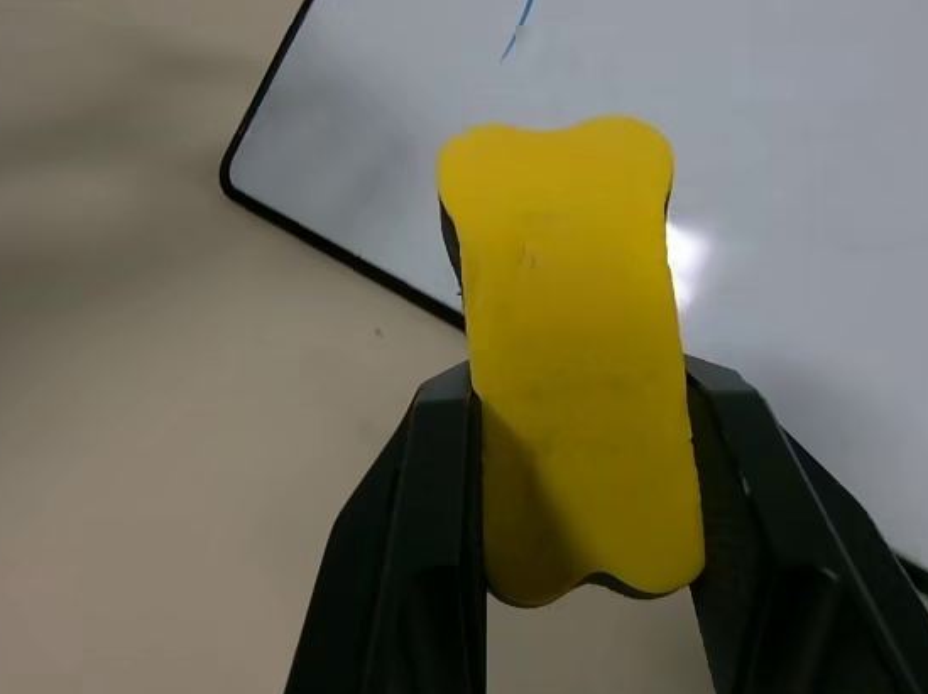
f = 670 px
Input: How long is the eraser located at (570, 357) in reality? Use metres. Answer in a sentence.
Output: Based on the photo, the length of the eraser located at (570, 357) is estimated at 0.059 m.
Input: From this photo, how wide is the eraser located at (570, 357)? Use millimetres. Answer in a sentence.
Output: The eraser located at (570, 357) measures 26 mm across.
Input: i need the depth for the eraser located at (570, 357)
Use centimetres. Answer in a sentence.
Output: In this image, the depth of the eraser located at (570, 357) is roughly 8.2 cm.
